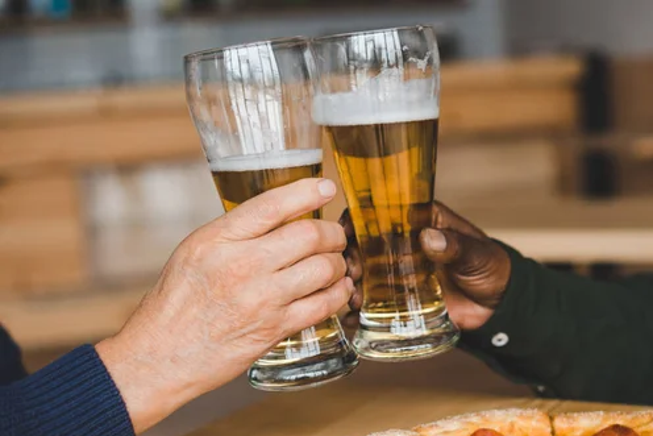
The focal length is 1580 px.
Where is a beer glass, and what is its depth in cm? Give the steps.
Position in the image: (266, 160)
Edge pixels: (240, 46), (308, 386)
Size in pixels = sqrt((308 - 240)^2 + (386 - 46)^2) = 347 px
Real size ≈ 19.8 cm
Distance = focal length * real size / size in pixels = 1580 * 19.8 / 347 = 90.2 cm
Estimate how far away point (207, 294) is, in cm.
88.6
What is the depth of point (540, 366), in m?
1.140
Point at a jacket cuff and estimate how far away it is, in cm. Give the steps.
Position in the image: (515, 332)
Edge pixels: (507, 245), (519, 382)
Size in pixels = sqrt((519 - 507)^2 + (382 - 245)^2) = 138 px
Real size ≈ 9.8 cm
Distance = focal length * real size / size in pixels = 1580 * 9.8 / 138 = 112.2 cm
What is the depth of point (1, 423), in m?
0.889
